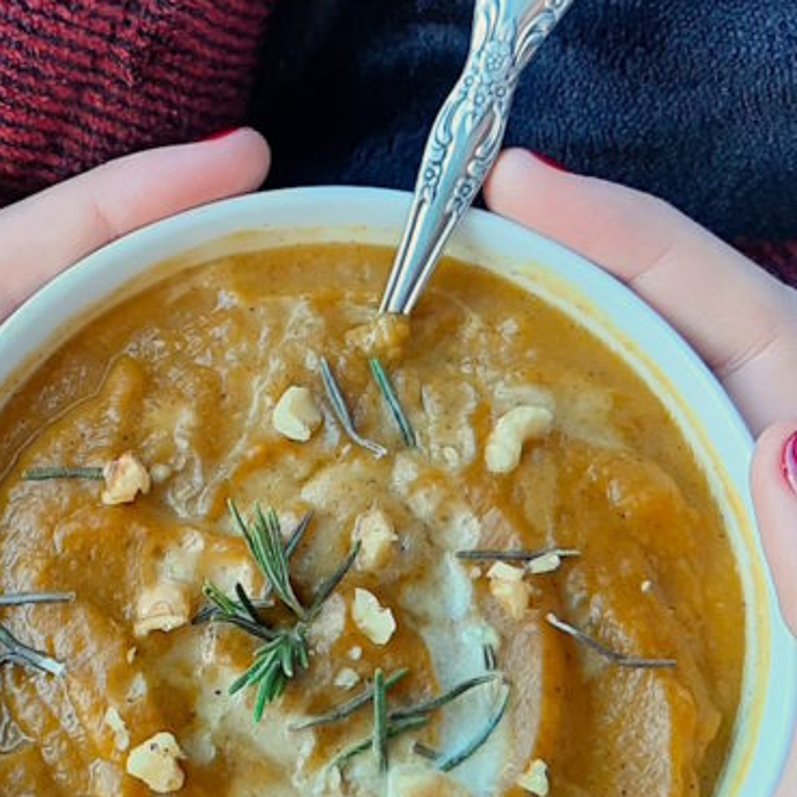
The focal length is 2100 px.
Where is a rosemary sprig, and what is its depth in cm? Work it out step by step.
Location: (255, 619)
Edge pixels: (257, 720), (274, 513)
Span in pixels = sqrt((274 - 257)^2 + (720 - 513)^2) = 208 px
Physical span ≈ 2.8 cm
Depth = focal length * physical span / span in pixels = 2100 * 2.8 / 208 = 28.3 cm
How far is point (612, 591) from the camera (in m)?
0.286
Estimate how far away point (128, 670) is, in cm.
28.4
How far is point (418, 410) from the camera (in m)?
0.295
